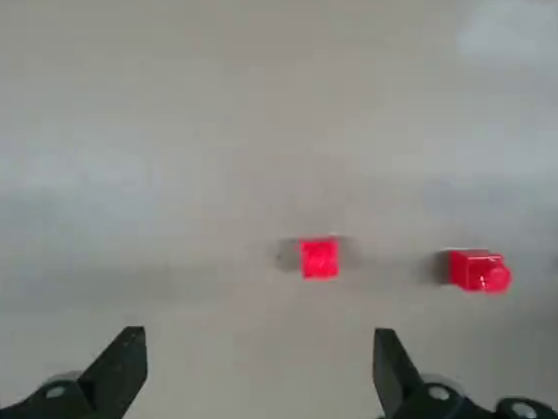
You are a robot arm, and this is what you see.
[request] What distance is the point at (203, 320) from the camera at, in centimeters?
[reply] Approximately 39.9 centimeters
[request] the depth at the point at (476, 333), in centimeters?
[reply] Approximately 39.0 centimeters
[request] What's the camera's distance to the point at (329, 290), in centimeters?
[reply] Approximately 39.4 centimeters
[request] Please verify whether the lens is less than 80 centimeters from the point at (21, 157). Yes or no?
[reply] Yes
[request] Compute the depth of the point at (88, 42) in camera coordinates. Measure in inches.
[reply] Approximately 15.6 inches
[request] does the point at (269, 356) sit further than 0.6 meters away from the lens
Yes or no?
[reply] No
